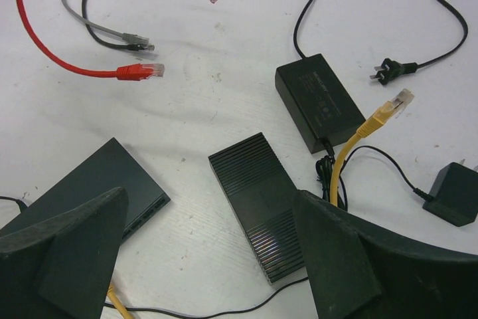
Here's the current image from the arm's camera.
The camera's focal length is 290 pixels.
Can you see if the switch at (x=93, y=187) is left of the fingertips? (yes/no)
yes
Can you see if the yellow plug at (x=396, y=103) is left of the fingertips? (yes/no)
no
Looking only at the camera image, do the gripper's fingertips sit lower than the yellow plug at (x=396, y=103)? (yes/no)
Yes.
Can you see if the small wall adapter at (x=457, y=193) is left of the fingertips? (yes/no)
no
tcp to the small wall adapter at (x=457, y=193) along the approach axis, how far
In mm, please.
63 millimetres or so.
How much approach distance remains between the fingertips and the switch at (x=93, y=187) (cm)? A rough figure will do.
It's 10 centimetres.
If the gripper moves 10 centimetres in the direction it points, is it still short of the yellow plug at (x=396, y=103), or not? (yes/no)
no
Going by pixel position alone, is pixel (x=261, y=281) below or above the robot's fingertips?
Pixel (x=261, y=281) appears below the robot's fingertips in the shot.
